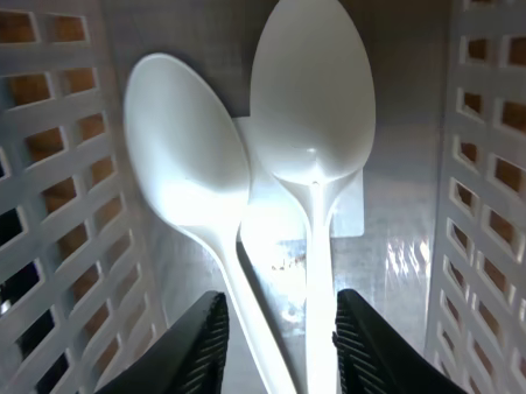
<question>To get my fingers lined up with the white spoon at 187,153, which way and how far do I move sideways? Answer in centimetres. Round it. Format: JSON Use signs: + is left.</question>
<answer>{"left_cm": 3}</answer>
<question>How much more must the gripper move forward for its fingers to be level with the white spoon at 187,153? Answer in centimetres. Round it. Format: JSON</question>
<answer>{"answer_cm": 5}</answer>
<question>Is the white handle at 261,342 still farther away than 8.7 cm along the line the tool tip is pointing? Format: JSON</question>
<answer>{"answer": false}</answer>
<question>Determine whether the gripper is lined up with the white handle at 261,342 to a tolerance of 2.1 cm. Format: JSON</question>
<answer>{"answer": false}</answer>
